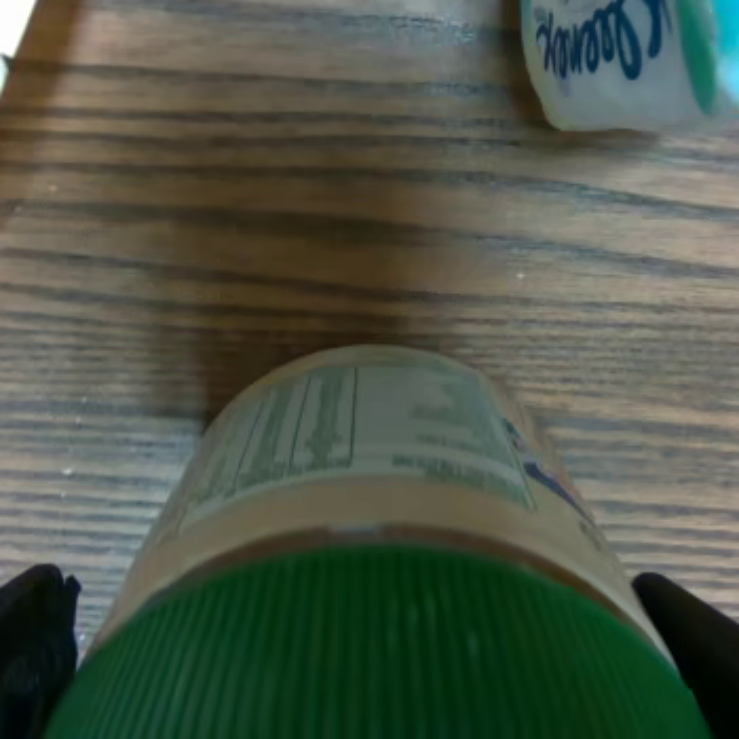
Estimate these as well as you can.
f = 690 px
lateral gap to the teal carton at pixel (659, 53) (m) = 0.028 to the right
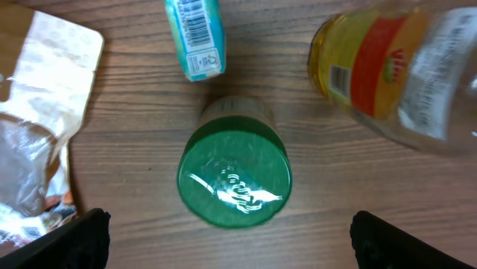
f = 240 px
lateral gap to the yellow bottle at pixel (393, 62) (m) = 0.059 to the right
